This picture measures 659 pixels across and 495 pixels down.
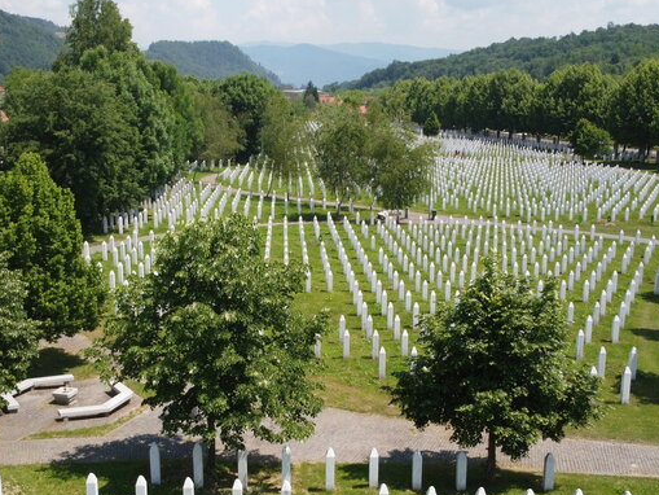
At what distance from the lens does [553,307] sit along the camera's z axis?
1378cm

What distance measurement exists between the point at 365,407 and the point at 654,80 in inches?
2780

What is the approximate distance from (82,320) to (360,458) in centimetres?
902

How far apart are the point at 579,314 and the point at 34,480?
19.4 meters

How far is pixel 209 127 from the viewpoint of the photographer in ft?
243

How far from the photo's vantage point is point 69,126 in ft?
115

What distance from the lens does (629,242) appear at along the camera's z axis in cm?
3862

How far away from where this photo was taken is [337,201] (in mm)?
54421

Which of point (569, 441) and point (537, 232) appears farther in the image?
point (537, 232)

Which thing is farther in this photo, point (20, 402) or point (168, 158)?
point (168, 158)

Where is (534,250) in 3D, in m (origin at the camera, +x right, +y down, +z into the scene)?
(9.37, 0.15, 33.86)

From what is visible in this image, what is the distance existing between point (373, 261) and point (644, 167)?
1904 inches

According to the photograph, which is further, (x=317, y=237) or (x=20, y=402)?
(x=317, y=237)

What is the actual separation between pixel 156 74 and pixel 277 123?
1378 cm

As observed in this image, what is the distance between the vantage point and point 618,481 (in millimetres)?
14401

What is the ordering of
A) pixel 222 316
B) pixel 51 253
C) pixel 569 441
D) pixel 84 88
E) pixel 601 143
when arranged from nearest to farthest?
pixel 222 316
pixel 569 441
pixel 51 253
pixel 84 88
pixel 601 143

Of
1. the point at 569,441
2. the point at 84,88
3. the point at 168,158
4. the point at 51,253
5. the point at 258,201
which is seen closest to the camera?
the point at 569,441

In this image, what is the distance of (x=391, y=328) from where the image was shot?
24370mm

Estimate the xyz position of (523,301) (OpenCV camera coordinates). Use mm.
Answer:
(3572, 991, 13576)

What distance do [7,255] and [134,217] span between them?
2568 cm

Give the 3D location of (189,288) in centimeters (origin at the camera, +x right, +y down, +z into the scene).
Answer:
(-264, 77, 1365)

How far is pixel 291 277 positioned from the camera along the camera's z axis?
47.5 feet

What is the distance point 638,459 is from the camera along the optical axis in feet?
51.3
